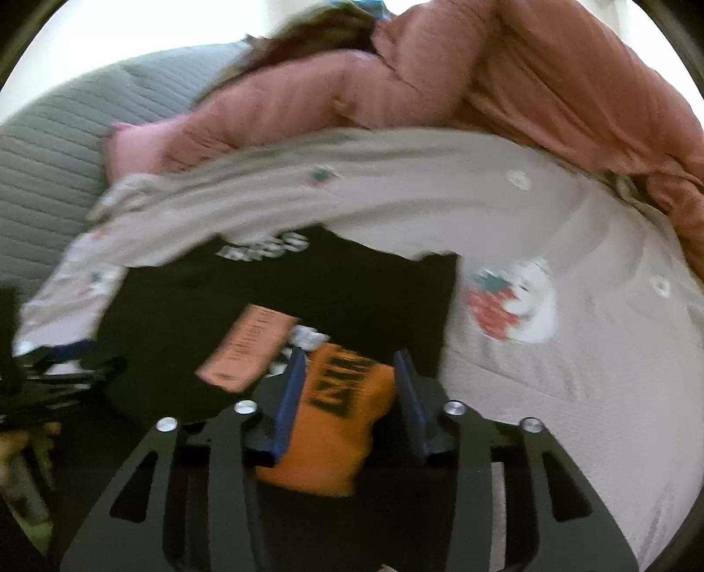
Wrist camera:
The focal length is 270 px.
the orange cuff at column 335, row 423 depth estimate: 123 mm.
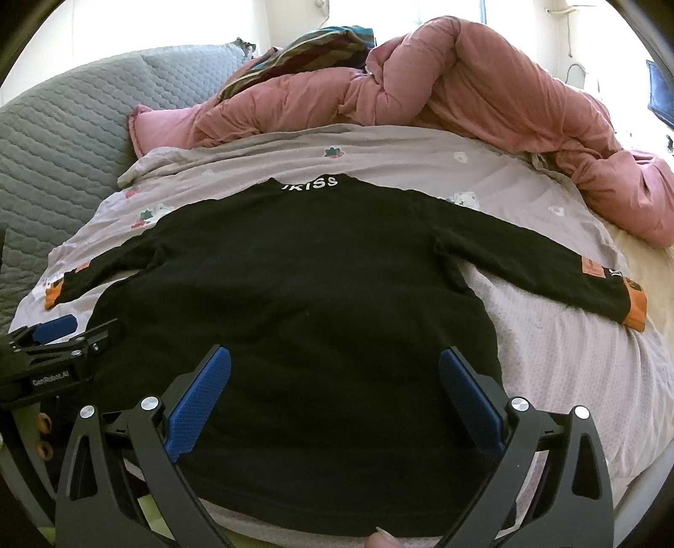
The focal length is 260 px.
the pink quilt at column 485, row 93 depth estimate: 413 mm.
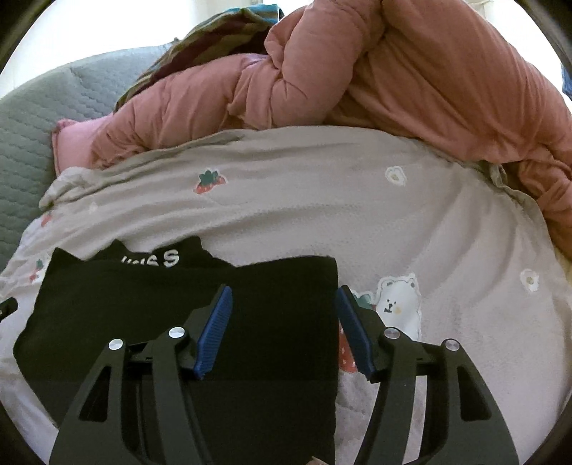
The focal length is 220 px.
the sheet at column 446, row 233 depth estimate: 198 mm.
